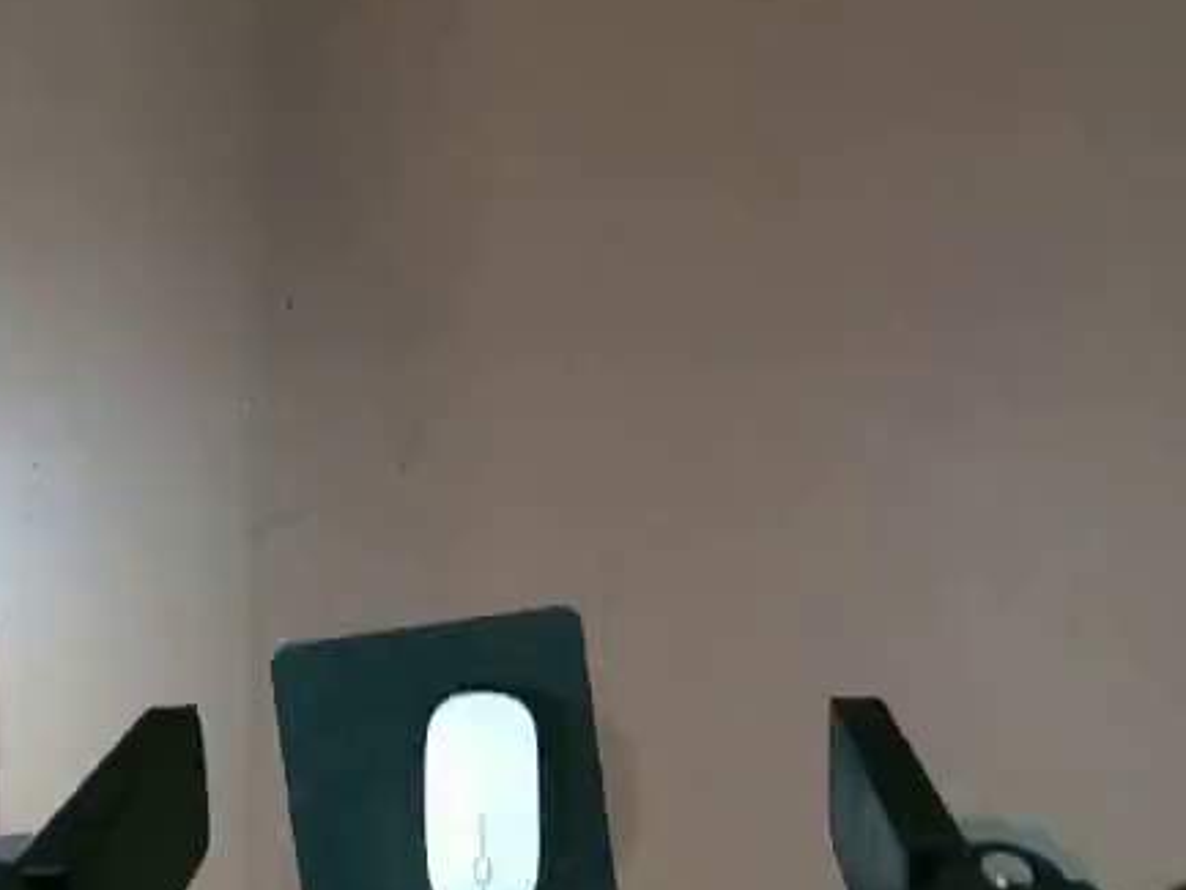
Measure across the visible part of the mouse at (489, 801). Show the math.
True size ≈ 5.6 cm
Edges: (423, 801), (538, 801)
Size in the image = 538 − 423 = 115 px
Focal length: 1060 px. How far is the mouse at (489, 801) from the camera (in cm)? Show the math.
Distance = focal length × true size ÷ size in the image = 1060 × 5.6 ÷ 115 = 51.6 cm
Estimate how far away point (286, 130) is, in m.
0.557
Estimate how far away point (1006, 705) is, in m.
0.571
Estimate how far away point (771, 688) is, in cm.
56.6
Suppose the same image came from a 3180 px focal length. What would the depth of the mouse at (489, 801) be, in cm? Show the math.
Distance = focal length × true size ÷ size in the image = 3180 × 5.6 ÷ 115 = 154.9 cm
